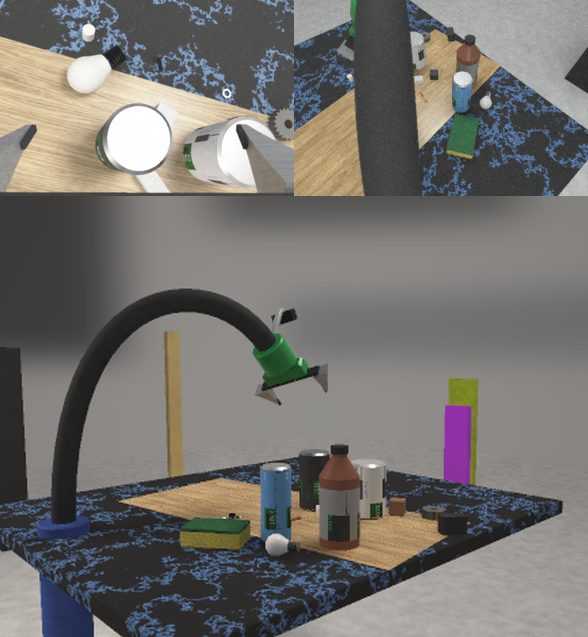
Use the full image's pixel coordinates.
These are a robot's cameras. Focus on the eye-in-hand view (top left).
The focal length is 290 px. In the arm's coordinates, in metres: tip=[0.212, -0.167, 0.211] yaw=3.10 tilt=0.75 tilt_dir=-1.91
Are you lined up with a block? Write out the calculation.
Block: at (152, 183)
Going straight down, the gripper lands at: (112, 140)
Error right in the image ~ 0.063 m
Error up in the image ~ -0.045 m
Image right, in the arm's axes = (cos(yaw), sin(yaw)) = (cos(3.10), sin(3.10)) = (-0.999, 0.042)
Image up, in the arm's axes = (-sin(yaw), cos(yaw)) = (-0.042, -0.999)
Move = error right * image right + error up * image up = 0.063 * (-0.999, 0.042) + (-0.045) * (-0.042, -0.999) = (-0.061, 0.048) m
New position = tip + move = (0.212, -0.167) + (-0.061, 0.048) = (0.151, -0.119) m
Distance to move = sqrt((-0.061)**2 + 0.048**2) = 0.078 m
Lined up (within 0.02 m)? 0.078 >= 0.02, so no
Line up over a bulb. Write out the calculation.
Bulb: at (94, 69)
Going straight down, the gripper lands at: (112, 140)
Error right in the image ~ -0.016 m
Error up in the image ~ 0.087 m
Image right, in the arm's axes = (cos(yaw), sin(yaw)) = (cos(3.10), sin(3.10)) = (-0.999, 0.042)
Image up, in the arm's axes = (-sin(yaw), cos(yaw)) = (-0.042, -0.999)
Move = error right * image right + error up * image up = -0.016 * (-0.999, 0.042) + 0.087 * (-0.042, -0.999) = (0.012, -0.088) m
New position = tip + move = (0.212, -0.167) + (0.012, -0.088) = (0.224, -0.255) m
Distance to move = sqrt(0.012**2 + (-0.088)**2) = 0.089 m
Lined up before moving (within 0.02 m)? 0.089 >= 0.02, so no
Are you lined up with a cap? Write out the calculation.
Cap: at (88, 32)
Going straight down, the gripper lands at: (112, 140)
Error right in the image ~ -0.025 m
Error up in the image ~ 0.145 m
Image right, in the arm's axes = (cos(yaw), sin(yaw)) = (cos(3.10), sin(3.10)) = (-0.999, 0.042)
Image up, in the arm's axes = (-sin(yaw), cos(yaw)) = (-0.042, -0.999)
Move = error right * image right + error up * image up = -0.025 * (-0.999, 0.042) + 0.145 * (-0.042, -0.999) = (0.019, -0.146) m
New position = tip + move = (0.212, -0.167) + (0.019, -0.146) = (0.231, -0.313) m
Distance to move = sqrt(0.019**2 + (-0.146)**2) = 0.147 m
Lined up (within 0.02 m)? 0.147 >= 0.02, so no
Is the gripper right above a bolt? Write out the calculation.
Bolt: at (159, 62)
Going straight down, the gripper lands at: (112, 140)
Error right in the image ~ 0.076 m
Error up in the image ~ 0.116 m
Image right, in the arm's axes = (cos(yaw), sin(yaw)) = (cos(3.10), sin(3.10)) = (-0.999, 0.042)
Image up, in the arm's axes = (-sin(yaw), cos(yaw)) = (-0.042, -0.999)
Move = error right * image right + error up * image up = 0.076 * (-0.999, 0.042) + 0.116 * (-0.042, -0.999) = (-0.081, -0.113) m
New position = tip + move = (0.212, -0.167) + (-0.081, -0.113) = (0.131, -0.280) m
Distance to move = sqrt((-0.081)**2 + (-0.113)**2) = 0.139 m
Lined up (within 0.02 m)? 0.139 >= 0.02, so no
